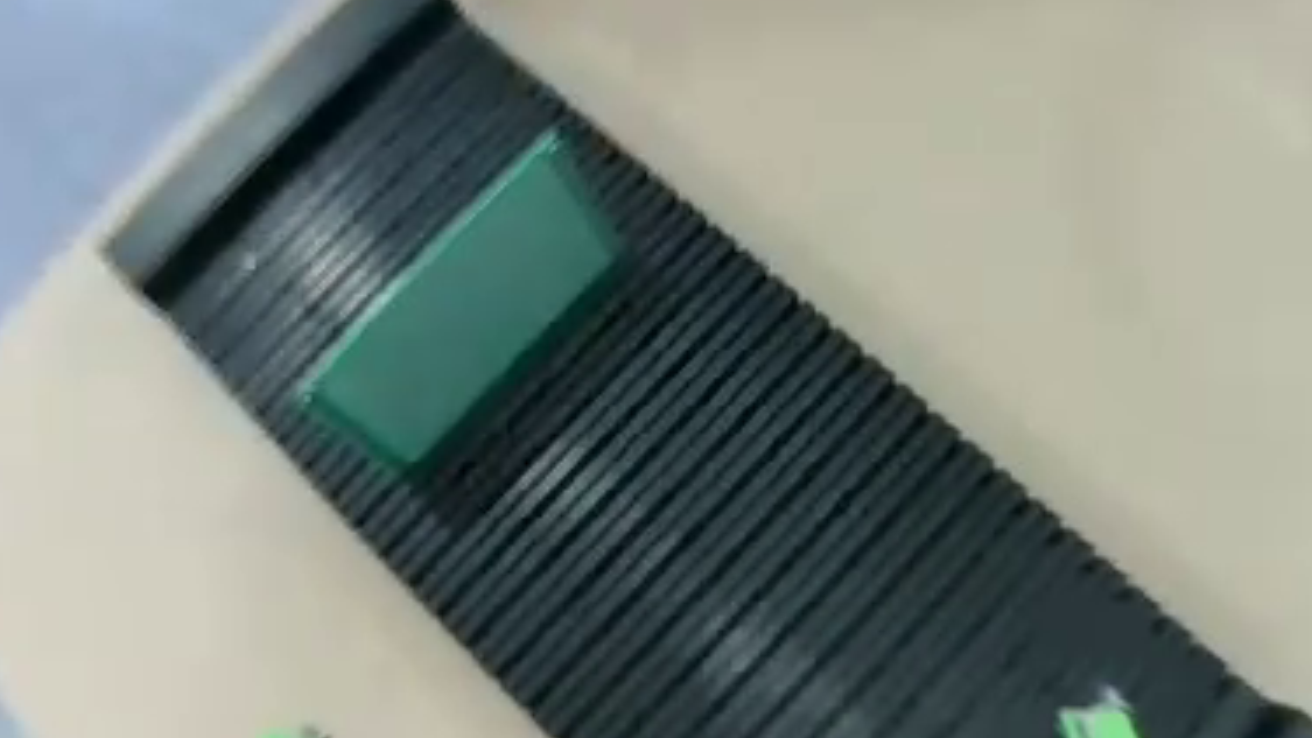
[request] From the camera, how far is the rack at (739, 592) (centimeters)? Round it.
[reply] 43 cm
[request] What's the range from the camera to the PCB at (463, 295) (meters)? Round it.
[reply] 0.43 m
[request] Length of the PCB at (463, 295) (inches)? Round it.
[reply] 5 in
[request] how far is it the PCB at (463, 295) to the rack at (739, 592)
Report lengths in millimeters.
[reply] 139 mm
